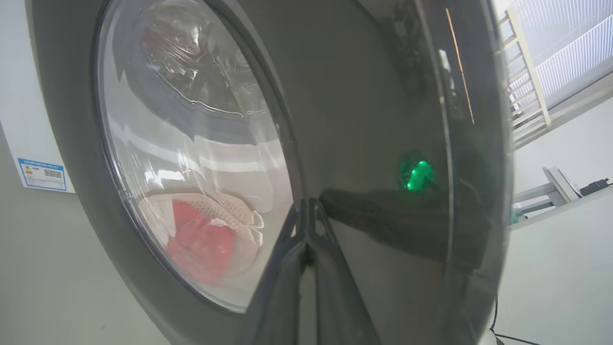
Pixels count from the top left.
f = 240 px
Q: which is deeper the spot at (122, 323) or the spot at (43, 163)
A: The spot at (122, 323)
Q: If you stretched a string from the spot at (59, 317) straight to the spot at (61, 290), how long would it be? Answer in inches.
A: 2.1 inches
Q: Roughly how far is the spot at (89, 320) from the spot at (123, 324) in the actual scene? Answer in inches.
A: 2.6 inches
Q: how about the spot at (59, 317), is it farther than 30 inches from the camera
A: No
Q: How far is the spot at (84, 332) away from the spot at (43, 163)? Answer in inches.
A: 13.9 inches
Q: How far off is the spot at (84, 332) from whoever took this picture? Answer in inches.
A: 17.6 inches
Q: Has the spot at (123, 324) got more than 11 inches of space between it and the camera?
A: Yes
